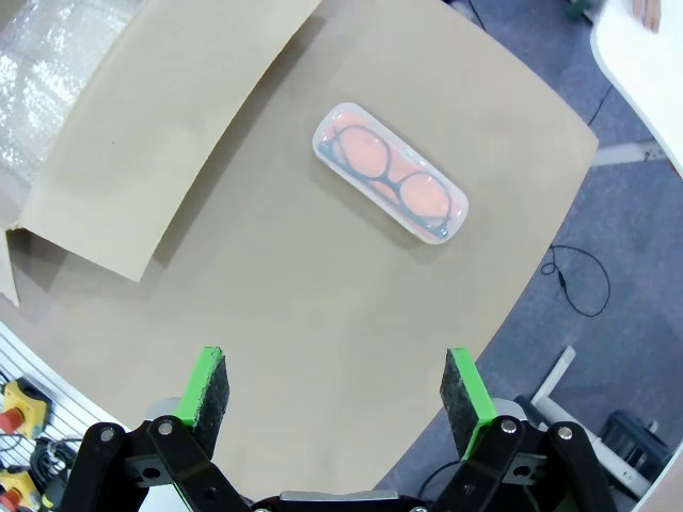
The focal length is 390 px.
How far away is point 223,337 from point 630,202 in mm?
1710

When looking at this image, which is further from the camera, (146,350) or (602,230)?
(602,230)

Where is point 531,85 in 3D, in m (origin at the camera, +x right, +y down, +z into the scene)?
(0.216, -0.202, 0.370)

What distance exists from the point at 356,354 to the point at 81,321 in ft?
1.008

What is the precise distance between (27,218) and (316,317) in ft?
0.953

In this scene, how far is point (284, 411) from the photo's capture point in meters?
0.390

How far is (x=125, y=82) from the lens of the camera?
25.3 cm

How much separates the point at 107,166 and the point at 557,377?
1.624 meters

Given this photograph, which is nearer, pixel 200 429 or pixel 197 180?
pixel 200 429

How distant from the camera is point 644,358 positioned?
1449mm

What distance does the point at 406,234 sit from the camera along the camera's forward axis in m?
0.377

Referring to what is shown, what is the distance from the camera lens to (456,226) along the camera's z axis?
37.8 cm

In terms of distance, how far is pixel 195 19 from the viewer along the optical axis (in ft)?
0.851

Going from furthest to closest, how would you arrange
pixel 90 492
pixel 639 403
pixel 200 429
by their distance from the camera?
pixel 639 403, pixel 200 429, pixel 90 492

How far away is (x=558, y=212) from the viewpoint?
0.392m

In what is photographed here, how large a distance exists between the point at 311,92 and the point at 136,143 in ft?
0.563

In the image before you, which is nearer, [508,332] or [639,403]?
[508,332]

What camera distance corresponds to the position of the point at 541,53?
1.193 m

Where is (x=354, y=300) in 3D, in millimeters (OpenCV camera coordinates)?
(12, 37, 381)

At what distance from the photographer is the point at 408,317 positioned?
1.274 ft

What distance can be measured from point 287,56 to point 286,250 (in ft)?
0.639

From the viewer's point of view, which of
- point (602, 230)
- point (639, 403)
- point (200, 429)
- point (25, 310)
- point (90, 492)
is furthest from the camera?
point (639, 403)

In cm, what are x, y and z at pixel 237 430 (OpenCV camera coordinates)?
(-11.6, 18.5, 38.8)
